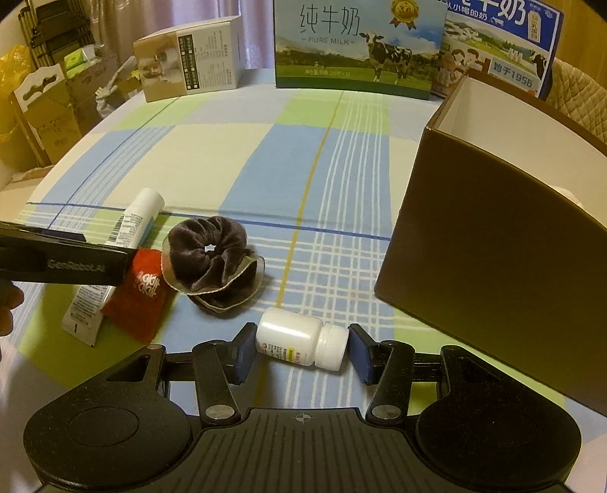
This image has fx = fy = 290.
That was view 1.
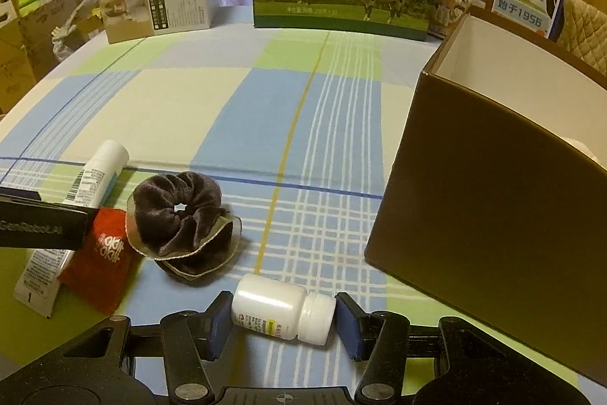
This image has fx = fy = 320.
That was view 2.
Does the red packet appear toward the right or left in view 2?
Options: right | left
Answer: left
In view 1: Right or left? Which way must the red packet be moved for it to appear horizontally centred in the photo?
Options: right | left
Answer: right
